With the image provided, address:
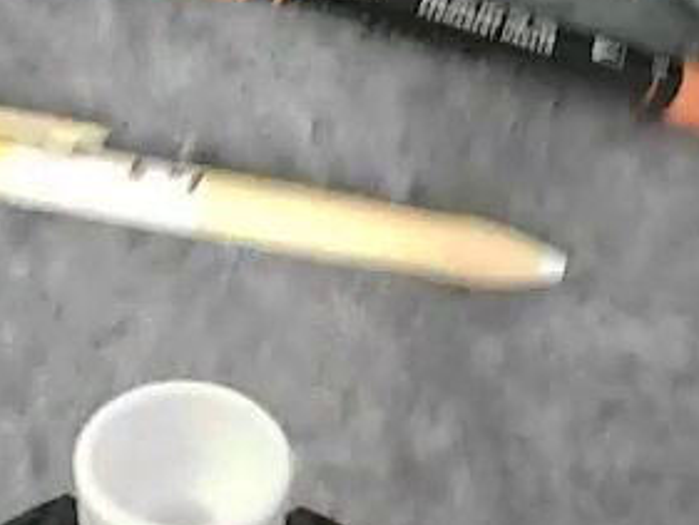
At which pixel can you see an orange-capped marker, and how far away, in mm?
[406,3], 201 mm

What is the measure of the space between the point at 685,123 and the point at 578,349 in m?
0.047

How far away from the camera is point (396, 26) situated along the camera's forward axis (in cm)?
20.1

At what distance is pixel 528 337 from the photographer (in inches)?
8.88

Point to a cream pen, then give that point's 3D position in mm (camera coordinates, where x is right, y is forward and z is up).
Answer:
[160,187], at (-35, 205, 14)

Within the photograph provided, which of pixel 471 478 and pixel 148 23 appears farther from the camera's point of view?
pixel 471 478

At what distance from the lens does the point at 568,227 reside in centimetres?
22.0

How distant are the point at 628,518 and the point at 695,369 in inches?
1.36

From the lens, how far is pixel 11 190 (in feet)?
0.665

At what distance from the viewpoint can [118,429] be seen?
0.374ft

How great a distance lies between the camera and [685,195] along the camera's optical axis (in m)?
0.221

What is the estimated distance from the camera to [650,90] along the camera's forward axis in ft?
0.685

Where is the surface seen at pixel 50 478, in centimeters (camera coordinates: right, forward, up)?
(-6.2, 22.5, -4.5)

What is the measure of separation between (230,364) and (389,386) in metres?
0.032

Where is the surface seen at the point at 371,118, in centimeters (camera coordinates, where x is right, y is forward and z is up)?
(0.4, 21.1, 2.6)

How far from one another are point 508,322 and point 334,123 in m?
0.053

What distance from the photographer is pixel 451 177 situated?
0.215m
